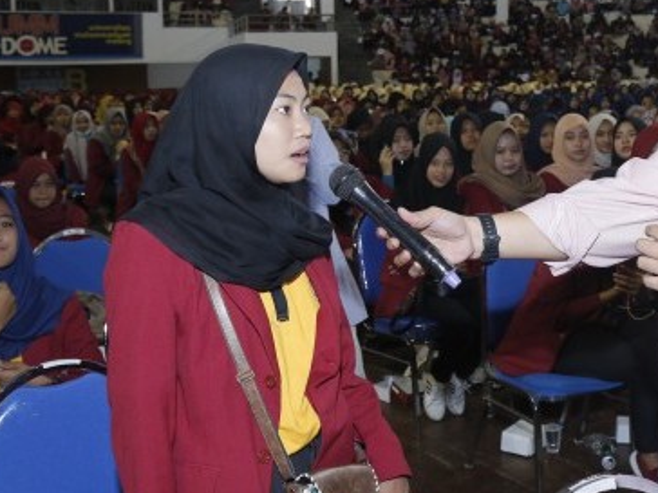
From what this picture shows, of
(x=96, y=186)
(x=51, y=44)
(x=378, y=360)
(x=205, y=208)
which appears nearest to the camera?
(x=205, y=208)

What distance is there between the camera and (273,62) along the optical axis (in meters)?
1.92

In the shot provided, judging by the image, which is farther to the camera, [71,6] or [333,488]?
[71,6]

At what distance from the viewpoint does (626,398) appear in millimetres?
5171

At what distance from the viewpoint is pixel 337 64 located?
949 inches

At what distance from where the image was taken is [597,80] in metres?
20.2

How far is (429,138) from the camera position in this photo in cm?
612

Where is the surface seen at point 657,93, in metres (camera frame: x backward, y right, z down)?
(-13.42, 4.30, -2.02)

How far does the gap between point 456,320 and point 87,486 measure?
2.61 metres

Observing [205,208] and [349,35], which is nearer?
[205,208]

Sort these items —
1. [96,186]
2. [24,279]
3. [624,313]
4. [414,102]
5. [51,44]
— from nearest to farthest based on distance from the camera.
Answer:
[24,279] → [624,313] → [96,186] → [414,102] → [51,44]

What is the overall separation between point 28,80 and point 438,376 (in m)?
21.1

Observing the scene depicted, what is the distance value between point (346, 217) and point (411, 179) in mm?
746

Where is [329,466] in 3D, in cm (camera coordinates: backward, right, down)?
(-211, 1, 43)

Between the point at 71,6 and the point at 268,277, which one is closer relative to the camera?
the point at 268,277

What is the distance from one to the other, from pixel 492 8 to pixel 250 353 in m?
25.6

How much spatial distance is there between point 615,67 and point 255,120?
21.7 m

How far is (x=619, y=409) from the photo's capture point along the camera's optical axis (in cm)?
500

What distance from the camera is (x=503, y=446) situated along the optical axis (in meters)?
4.55

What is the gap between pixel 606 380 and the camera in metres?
3.93

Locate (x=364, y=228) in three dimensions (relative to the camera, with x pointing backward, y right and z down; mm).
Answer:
(-4955, 167, -85)

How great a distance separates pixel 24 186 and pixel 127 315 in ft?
14.3

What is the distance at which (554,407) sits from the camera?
4.92 m
